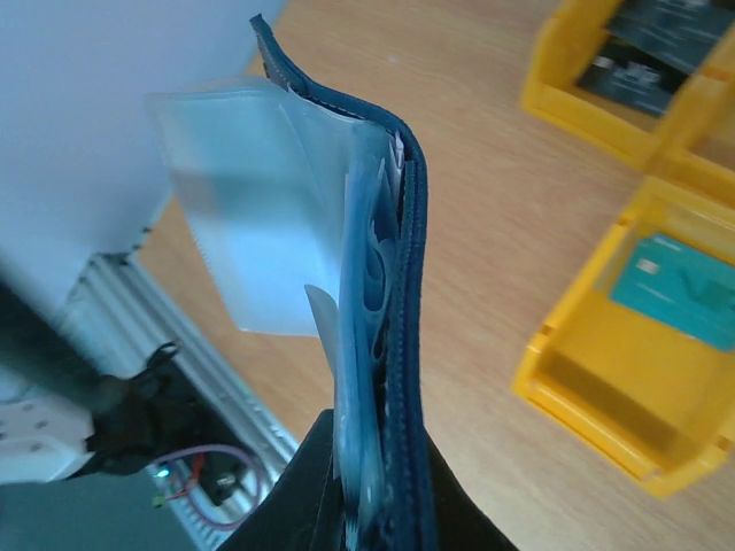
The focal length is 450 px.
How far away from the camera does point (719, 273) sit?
327 mm

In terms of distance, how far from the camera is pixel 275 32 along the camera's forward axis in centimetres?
58.8

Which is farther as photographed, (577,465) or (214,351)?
(214,351)

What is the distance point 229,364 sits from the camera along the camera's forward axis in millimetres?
528

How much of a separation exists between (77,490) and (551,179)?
695 mm

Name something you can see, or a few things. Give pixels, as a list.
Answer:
- clear sleeve (253, 207)

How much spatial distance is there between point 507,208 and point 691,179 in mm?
140

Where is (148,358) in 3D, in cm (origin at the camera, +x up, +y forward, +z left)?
(-11.2, 57.9, 27.8)

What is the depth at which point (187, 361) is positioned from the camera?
55.7cm

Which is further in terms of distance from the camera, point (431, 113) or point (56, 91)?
point (56, 91)

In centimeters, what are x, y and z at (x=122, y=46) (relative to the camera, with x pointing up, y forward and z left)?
(27.4, 54.2, 29.4)

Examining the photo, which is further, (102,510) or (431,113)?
(102,510)

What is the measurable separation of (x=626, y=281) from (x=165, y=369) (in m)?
0.51

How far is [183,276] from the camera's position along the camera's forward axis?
0.59 meters

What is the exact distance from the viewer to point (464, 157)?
439mm

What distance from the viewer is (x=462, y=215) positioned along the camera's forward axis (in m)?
0.43

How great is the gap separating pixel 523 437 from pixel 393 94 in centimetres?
36.4

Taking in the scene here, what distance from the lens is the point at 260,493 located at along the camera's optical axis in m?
0.47
